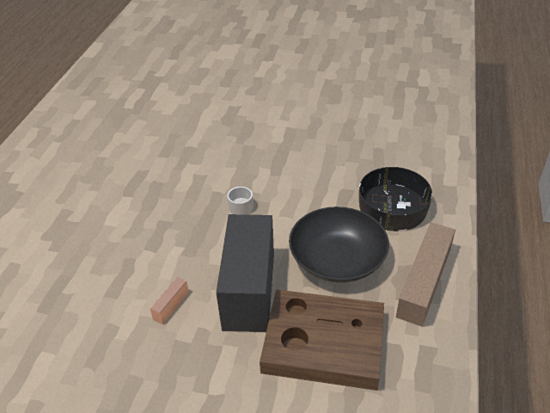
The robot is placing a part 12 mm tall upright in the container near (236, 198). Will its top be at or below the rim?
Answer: Yes
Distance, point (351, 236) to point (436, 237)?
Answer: ~125 mm
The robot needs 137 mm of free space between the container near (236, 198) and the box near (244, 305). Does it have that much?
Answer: No
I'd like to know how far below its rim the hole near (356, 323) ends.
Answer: ~15 mm
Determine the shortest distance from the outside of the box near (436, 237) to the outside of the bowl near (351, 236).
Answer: ~38 mm
